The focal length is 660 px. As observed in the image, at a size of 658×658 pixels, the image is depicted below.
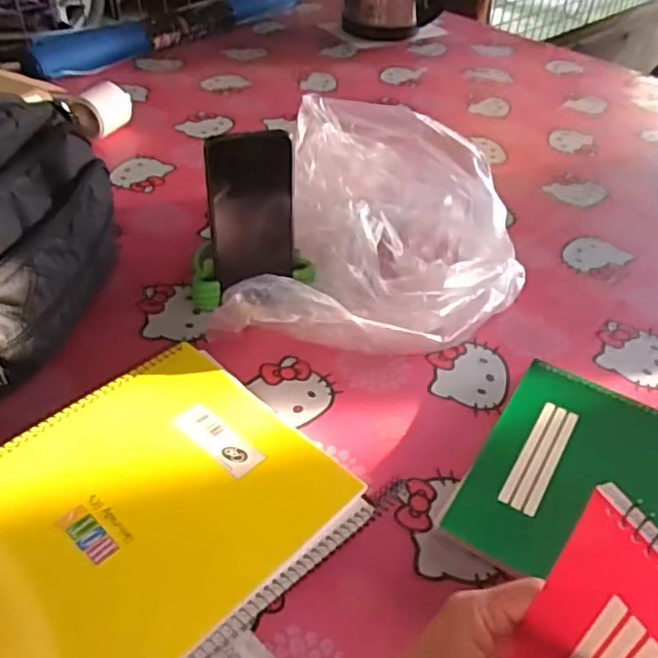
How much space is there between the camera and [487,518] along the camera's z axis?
461 mm

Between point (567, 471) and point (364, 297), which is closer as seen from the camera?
point (567, 471)

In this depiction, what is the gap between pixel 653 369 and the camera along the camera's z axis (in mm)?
601

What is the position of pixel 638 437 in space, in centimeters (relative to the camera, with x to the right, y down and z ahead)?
(24.0, 8.5, 51.1)

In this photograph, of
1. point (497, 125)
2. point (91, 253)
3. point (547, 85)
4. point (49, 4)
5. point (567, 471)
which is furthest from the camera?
point (49, 4)

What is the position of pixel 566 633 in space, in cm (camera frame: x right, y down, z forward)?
(10.9, 13.9, 30.2)

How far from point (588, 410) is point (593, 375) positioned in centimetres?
6.8

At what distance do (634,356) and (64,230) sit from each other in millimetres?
517

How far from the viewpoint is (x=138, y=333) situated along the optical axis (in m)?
0.60

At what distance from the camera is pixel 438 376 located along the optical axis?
22.87 inches

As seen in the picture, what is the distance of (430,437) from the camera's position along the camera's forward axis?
0.53 m

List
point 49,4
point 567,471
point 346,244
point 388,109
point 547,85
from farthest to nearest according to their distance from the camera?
point 49,4 > point 547,85 > point 388,109 > point 346,244 > point 567,471

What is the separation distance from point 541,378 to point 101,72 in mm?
867

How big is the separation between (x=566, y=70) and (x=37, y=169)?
3.226ft

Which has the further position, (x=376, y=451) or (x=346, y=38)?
(x=346, y=38)

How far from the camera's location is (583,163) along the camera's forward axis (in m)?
0.90

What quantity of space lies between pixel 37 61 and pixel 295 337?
707 mm

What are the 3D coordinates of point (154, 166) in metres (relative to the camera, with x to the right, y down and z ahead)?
(-0.222, -0.208, 0.833)

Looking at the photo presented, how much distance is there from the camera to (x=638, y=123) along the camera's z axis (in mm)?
1011

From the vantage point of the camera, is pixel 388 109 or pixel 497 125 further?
pixel 497 125

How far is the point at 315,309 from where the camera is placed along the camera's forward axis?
0.54m

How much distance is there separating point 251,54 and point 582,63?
610 mm

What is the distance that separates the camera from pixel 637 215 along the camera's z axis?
0.80 m
